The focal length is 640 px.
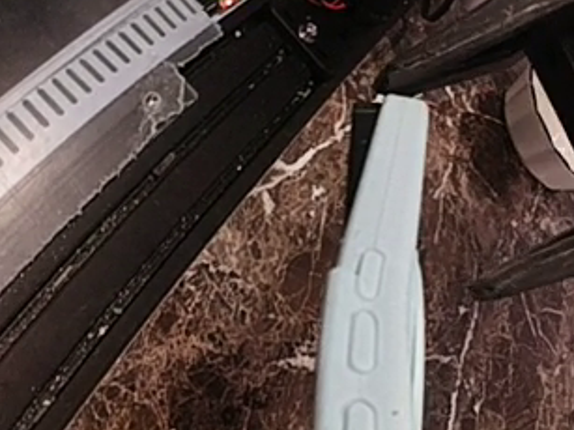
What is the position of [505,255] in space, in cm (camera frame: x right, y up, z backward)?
(17.9, -3.3, -50.4)

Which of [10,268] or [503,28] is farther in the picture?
[10,268]

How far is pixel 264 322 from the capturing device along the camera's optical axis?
0.341 metres

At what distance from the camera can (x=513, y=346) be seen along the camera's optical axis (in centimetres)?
46.7

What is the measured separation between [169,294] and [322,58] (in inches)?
8.10

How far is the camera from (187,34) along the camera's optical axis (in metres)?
0.374

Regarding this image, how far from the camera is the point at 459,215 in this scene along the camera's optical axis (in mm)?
481

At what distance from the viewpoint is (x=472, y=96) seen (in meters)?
0.555

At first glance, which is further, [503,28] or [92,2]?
[92,2]

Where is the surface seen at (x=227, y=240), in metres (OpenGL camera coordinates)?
(-0.032, -0.013, -0.345)

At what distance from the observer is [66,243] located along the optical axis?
0.288m

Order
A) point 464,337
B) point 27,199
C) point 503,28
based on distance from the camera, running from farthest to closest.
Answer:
point 464,337
point 27,199
point 503,28

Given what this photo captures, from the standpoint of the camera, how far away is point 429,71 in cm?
15.3

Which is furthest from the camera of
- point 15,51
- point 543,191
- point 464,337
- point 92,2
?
point 543,191

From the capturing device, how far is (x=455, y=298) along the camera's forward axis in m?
0.443

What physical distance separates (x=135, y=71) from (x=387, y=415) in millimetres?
307

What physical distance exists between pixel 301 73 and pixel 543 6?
11.30 inches

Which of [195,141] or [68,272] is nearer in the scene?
[68,272]

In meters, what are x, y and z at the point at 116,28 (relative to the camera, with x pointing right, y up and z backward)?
(-0.098, 0.104, -0.345)

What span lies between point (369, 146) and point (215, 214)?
0.224 m

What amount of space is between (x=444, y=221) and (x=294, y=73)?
0.156 m

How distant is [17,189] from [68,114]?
0.164 feet

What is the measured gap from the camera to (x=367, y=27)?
1.580 ft
